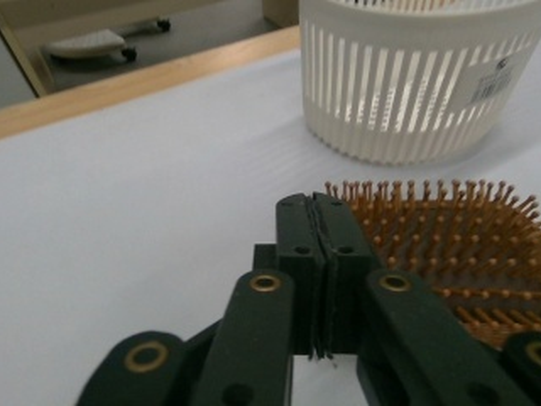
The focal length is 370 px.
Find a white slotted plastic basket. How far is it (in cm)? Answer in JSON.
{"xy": [416, 63], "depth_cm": 19.0}
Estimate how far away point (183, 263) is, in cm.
20.4
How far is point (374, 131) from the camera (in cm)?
22.7
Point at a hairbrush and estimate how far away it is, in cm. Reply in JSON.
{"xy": [455, 232], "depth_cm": 16.2}
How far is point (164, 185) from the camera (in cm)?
24.8
